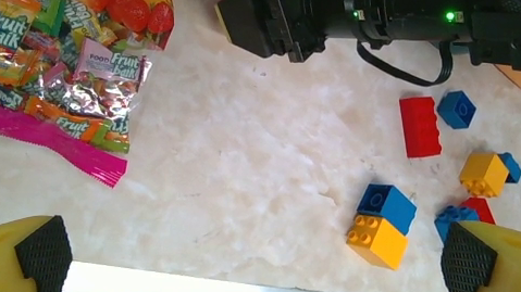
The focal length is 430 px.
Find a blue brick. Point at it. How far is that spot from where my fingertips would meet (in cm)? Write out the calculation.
Where the fingertips would meet: at (256, 239), depth ≈ 9.4 cm
Blue brick: at (382, 200), depth ≈ 39.6 cm
Ahead = object depth - fingertip depth = 39.6 - 9.4 = 30.2 cm
Right of the fingertips ≈ 11.9 cm
Down from the fingertips ≈ 7.4 cm
Distance = √(ahead² + right² + down²) = √(30.2² + 11.9² + 7.4²) = 33.3 cm
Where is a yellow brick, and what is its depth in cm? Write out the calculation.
Location: (374, 238)
Opposite edges: (351, 229), (403, 253)
Size in pixels = √((403 - 351)² + (253 - 229)²) = 57 px
Actual size ≈ 5.1 cm
Depth = focal length × actual size / size in pixels = 430 × 5.1 / 57 = 38.5 cm
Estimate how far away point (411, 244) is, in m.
0.440
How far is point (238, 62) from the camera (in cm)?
37.6
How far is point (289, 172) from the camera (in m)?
0.383
